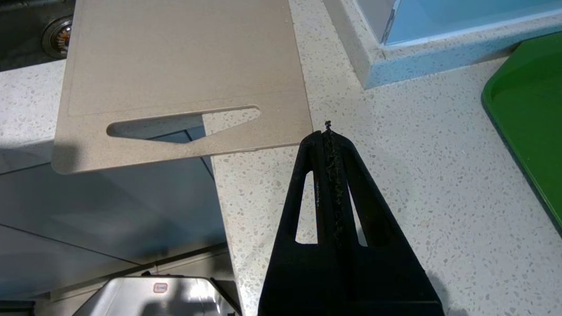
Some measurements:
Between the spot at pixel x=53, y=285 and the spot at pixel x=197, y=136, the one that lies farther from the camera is the spot at pixel x=53, y=285.
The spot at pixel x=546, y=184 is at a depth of 30.0 cm.
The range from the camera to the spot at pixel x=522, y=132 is 32.9 cm.
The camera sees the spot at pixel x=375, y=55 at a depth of 31.7 cm.
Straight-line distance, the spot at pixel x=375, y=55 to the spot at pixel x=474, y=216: 17.4 cm.
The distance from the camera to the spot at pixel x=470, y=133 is 32.9 cm.
